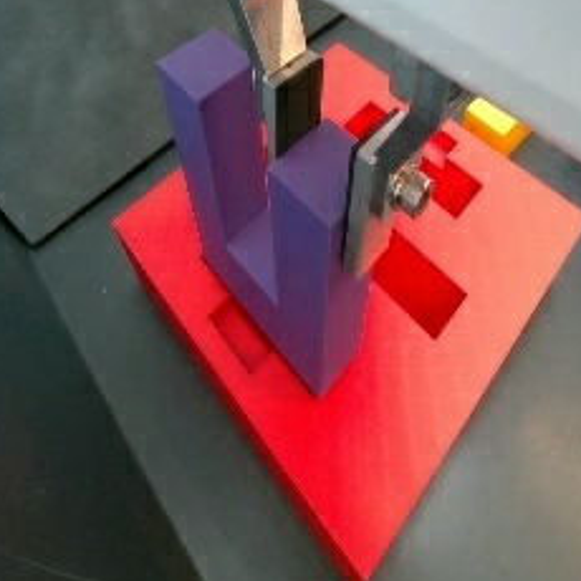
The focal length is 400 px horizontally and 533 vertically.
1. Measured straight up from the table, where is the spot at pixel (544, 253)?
5.3 centimeters.
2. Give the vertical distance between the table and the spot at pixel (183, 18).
5.7 centimeters.
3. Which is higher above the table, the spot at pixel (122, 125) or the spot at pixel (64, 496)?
The spot at pixel (64, 496).
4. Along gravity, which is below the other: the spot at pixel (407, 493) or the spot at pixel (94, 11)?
The spot at pixel (407, 493).
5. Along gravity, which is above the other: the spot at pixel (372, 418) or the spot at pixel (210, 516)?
The spot at pixel (372, 418).
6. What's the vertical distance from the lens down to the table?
25.0 centimeters.
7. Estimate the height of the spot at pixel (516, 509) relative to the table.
0.0 centimeters.
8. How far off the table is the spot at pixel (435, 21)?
21.3 centimeters.
